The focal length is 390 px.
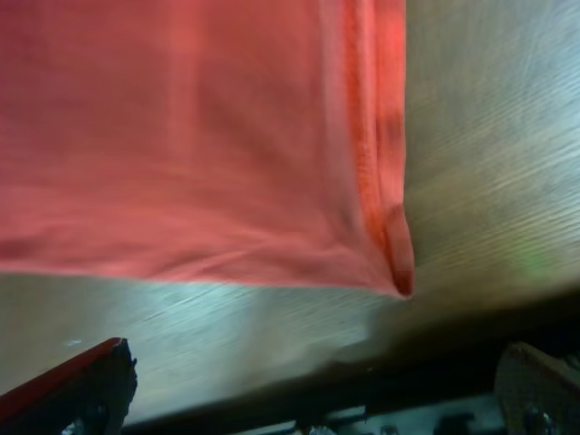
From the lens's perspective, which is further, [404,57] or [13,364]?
[13,364]

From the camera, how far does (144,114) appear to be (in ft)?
0.49

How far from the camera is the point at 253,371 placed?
24.2 cm

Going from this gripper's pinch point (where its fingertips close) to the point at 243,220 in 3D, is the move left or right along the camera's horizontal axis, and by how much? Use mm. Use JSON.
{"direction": "left", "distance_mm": 26}

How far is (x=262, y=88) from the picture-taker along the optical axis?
0.445 ft

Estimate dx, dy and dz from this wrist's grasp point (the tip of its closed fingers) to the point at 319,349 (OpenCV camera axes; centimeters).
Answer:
(1.1, 3.9, 12.3)

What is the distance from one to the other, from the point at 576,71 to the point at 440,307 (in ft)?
0.37

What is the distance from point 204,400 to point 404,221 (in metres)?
0.20

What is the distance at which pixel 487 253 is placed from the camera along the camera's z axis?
16.0cm

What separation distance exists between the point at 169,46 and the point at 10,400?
0.358ft

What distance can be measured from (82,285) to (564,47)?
24.0cm

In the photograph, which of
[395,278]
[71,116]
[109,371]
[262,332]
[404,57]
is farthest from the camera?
[262,332]

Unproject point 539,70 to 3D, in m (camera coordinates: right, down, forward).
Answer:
(0.078, -0.046, 0.116)

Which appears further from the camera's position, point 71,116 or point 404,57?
point 71,116

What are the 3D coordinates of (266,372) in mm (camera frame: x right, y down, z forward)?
(-14, 95, 240)

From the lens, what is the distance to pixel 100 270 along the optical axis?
208 mm

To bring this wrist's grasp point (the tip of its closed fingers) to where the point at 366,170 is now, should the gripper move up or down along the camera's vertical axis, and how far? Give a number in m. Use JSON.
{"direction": "up", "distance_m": 0.052}

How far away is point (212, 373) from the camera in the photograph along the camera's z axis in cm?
25.1

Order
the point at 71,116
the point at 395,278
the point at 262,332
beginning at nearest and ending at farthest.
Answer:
the point at 71,116 < the point at 395,278 < the point at 262,332

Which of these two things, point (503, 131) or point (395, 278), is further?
point (395, 278)

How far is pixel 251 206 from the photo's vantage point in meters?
0.17

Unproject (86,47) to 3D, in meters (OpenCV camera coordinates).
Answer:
(-0.069, -0.058, 0.138)

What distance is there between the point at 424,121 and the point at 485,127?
21mm

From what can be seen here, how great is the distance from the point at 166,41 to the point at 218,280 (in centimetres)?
11.2

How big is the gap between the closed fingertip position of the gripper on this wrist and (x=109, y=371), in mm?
46

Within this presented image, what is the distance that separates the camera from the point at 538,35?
11.1 centimetres

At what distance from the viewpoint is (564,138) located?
126 mm
